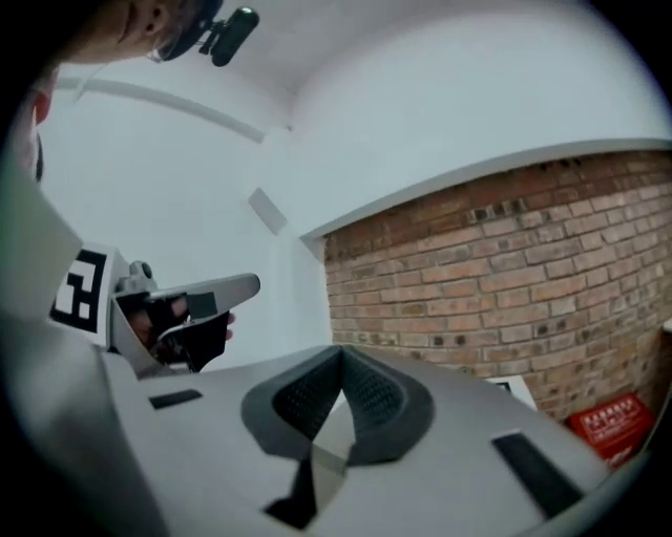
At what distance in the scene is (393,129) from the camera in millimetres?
459

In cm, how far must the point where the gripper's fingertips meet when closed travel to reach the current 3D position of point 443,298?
52.9

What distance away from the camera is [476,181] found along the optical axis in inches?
16.51

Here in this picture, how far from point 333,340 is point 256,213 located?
774 millimetres

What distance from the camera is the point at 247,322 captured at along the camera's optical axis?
61.0 centimetres

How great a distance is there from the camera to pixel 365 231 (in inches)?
27.69

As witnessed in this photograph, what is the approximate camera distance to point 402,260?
0.59 metres

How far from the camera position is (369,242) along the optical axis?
2.262 feet

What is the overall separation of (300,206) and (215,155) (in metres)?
0.55

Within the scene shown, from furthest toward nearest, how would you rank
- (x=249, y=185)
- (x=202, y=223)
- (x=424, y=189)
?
(x=249, y=185) > (x=202, y=223) > (x=424, y=189)

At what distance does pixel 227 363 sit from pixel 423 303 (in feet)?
2.62

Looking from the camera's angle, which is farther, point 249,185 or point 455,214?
point 249,185

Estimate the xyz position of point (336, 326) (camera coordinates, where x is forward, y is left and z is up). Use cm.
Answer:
(76.6, 2.6, -30.2)

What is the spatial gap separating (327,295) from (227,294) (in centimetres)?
72.5

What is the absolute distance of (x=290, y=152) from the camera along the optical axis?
0.84m

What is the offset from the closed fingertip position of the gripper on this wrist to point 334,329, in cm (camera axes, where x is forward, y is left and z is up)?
(66.8, 3.0, -27.0)

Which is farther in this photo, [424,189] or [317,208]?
[317,208]

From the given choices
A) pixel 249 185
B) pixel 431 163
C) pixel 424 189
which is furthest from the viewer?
pixel 249 185

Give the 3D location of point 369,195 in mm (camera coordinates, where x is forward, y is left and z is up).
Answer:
(523, -96, 251)

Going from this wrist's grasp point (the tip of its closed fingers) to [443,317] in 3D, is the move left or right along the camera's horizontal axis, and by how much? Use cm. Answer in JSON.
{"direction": "right", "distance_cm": 36.2}

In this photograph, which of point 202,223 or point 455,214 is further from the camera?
point 202,223

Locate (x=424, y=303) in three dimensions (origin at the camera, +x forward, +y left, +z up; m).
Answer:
(0.527, -0.301, -0.133)

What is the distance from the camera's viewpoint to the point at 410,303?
1.842 ft

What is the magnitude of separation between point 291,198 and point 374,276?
58.4 cm

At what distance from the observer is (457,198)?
467 millimetres

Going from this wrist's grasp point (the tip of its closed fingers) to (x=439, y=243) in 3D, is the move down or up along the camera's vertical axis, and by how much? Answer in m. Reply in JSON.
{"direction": "up", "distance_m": 0.136}

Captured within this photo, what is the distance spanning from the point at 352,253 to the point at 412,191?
1.236 ft
